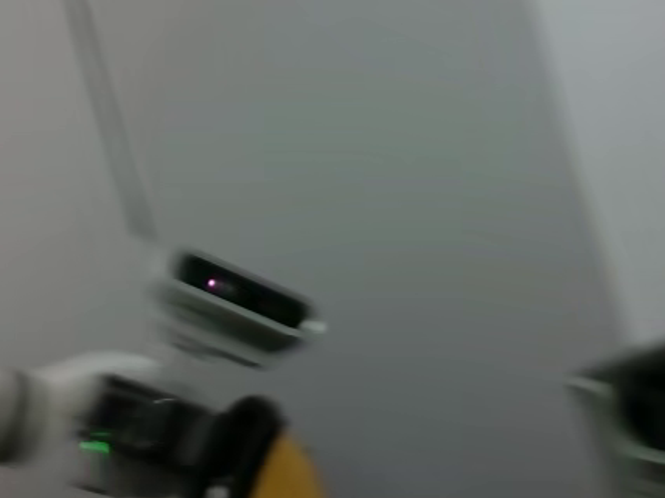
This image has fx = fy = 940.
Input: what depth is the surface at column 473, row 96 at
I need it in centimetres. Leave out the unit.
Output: 86.2
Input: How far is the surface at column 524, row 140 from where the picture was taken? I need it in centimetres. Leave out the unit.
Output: 87.1
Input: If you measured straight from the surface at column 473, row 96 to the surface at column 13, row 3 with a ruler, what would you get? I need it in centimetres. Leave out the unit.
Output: 39.7
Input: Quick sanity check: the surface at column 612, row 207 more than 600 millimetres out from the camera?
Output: yes
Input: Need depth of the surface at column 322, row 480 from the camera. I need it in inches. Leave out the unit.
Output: 30.4
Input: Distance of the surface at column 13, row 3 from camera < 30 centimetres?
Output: no
